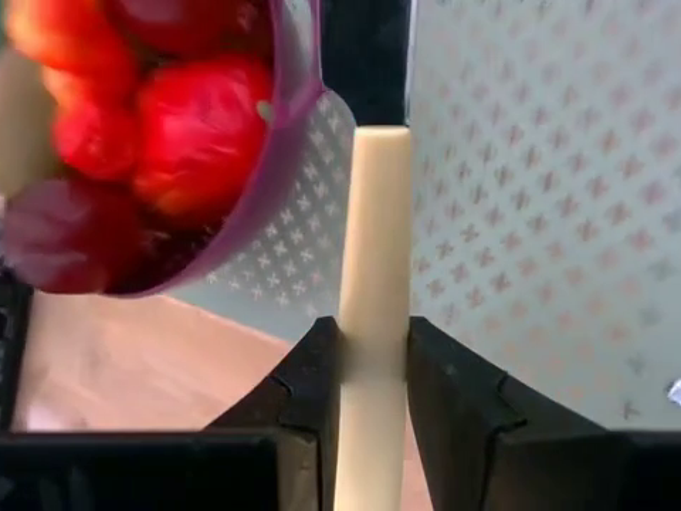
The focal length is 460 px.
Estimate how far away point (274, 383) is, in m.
0.071
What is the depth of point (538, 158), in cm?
17.1
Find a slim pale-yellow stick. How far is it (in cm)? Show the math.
Position in the image: (373, 284)
Endpoints: (336, 317), (409, 319)
Size in pixels = √((409 − 336)² + (319 − 317)²) = 73 px
Real size ≈ 1.6 cm
Depth = focal length × real size / size in pixels = 460 × 1.6 / 73 = 10.1 cm
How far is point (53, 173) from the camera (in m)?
0.170
